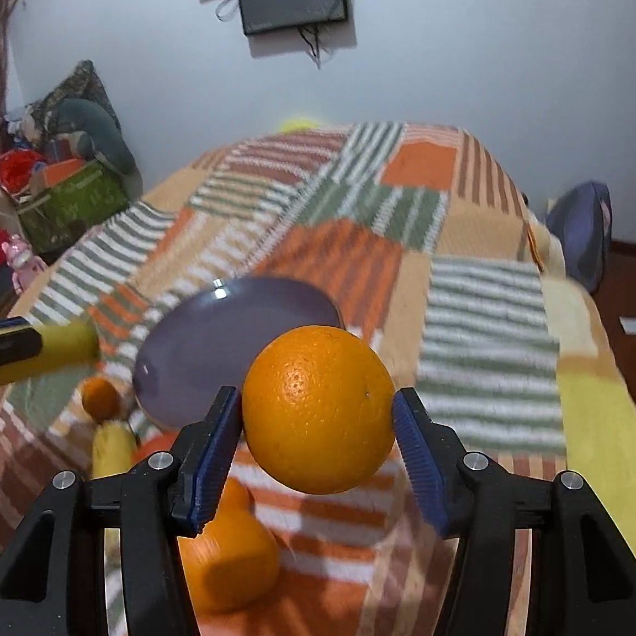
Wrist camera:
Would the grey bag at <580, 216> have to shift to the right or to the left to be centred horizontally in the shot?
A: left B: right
A

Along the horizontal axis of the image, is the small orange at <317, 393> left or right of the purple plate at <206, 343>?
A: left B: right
B

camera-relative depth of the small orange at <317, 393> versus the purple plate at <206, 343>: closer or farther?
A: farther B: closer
B

